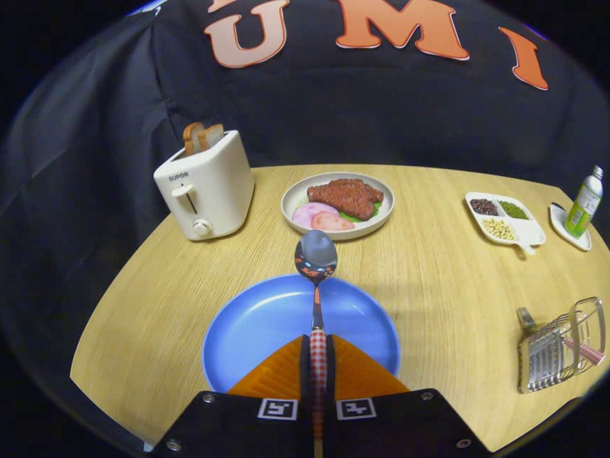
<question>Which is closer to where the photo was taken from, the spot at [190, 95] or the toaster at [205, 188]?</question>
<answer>toaster at [205, 188]</answer>
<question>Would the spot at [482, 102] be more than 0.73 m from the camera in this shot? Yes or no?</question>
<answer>no</answer>
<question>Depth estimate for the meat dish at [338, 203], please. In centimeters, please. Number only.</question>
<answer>40.0</answer>
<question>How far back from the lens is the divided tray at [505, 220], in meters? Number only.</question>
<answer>0.299</answer>
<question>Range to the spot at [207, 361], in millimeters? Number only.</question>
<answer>189</answer>
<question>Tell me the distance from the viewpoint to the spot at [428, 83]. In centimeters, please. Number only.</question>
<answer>41.8</answer>
